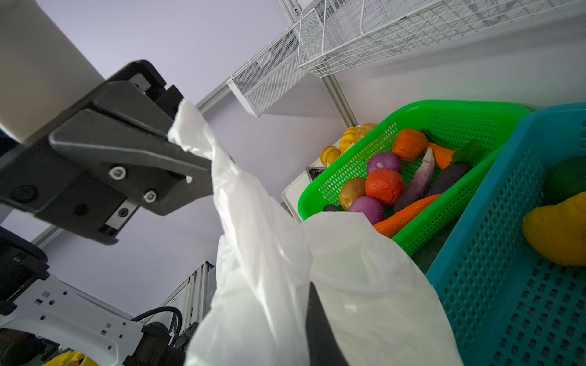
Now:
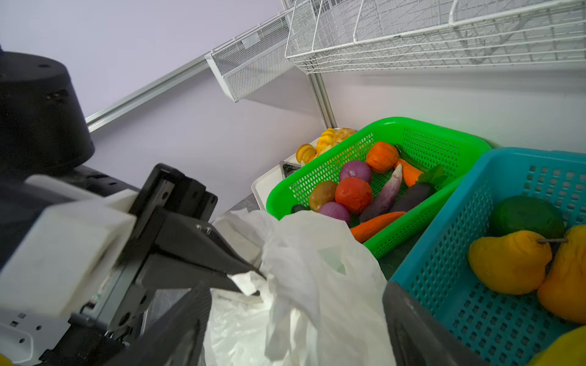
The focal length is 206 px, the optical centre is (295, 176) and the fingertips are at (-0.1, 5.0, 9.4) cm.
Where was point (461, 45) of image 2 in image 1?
[470, 10]
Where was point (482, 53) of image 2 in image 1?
[496, 12]
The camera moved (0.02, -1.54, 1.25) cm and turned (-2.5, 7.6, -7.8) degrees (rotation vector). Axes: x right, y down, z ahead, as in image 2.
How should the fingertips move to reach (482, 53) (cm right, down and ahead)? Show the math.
Same point in image 1: (496, 12)
Lens distortion: small, but non-square pixels can throw off triangulation
Depth ≈ 17.8 cm
Right of the camera ≈ 16.2 cm
Down from the camera ≈ -10.0 cm
Offset = (right, down, depth) - fingertips = (16.2, -10.0, 17.8) - (-0.1, 5.0, 9.4) = (16.3, -15.0, 8.4) cm
If I closed now, would that point be between the fingertips? no
